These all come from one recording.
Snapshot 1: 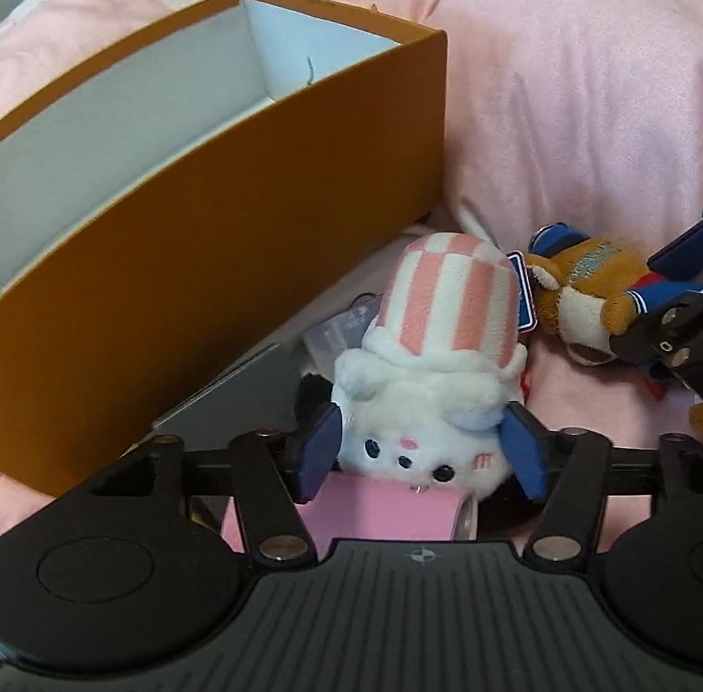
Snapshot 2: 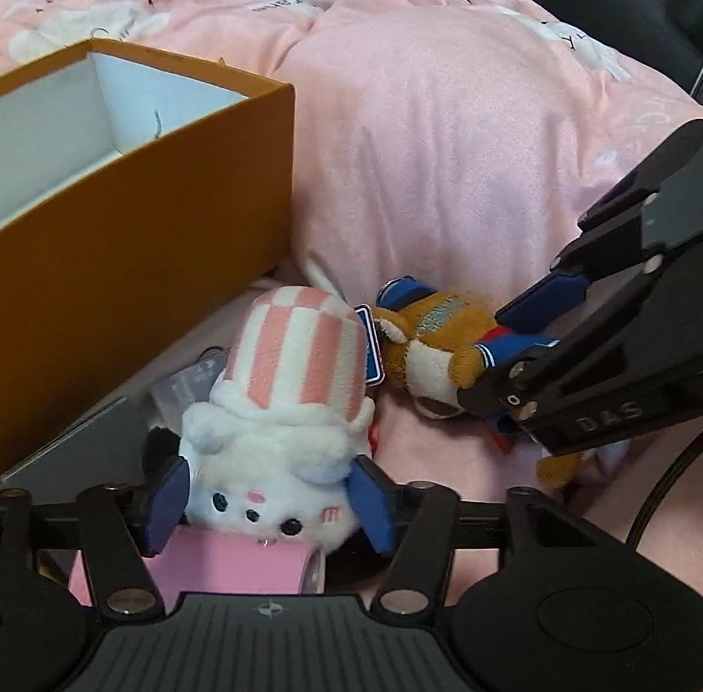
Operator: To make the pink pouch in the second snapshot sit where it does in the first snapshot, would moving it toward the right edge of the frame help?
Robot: yes
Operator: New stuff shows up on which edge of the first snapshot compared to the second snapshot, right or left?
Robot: left
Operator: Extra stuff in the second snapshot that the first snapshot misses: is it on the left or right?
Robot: right
